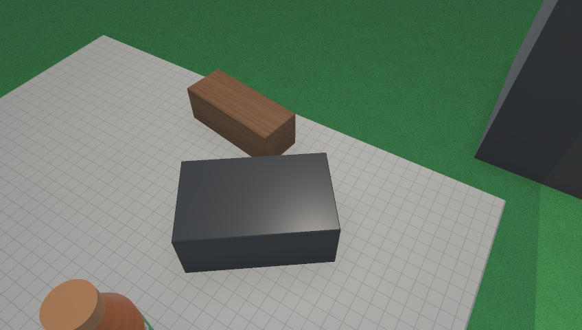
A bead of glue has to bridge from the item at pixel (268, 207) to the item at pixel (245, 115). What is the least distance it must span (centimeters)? roughly 3.5 centimetres
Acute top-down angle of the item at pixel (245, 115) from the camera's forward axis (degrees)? roughly 49 degrees
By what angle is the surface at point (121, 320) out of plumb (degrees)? roughly 23 degrees
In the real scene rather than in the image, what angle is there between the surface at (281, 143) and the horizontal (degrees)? roughly 90 degrees
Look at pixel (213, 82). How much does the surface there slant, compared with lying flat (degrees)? roughly 0 degrees
